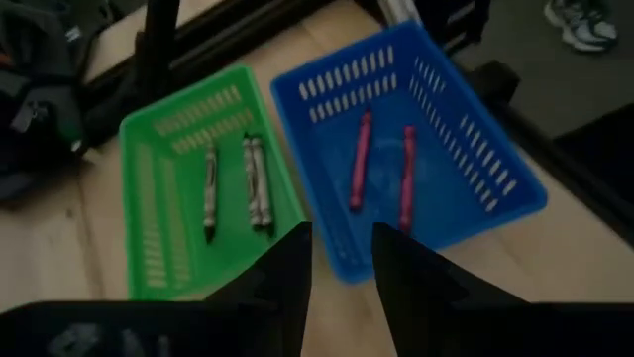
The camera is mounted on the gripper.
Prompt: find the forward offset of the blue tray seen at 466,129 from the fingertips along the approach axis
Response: 3.8 inches

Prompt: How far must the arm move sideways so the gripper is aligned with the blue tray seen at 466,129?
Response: 3.1 inches right

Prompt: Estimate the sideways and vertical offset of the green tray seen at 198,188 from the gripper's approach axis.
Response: 4.4 inches left, 1.7 inches down

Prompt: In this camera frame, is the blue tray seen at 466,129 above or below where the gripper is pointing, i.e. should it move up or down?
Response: Up

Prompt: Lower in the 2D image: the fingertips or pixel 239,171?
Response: The fingertips

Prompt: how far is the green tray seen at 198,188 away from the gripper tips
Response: 7.7 inches

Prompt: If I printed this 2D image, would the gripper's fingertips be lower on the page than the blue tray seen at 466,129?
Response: Yes

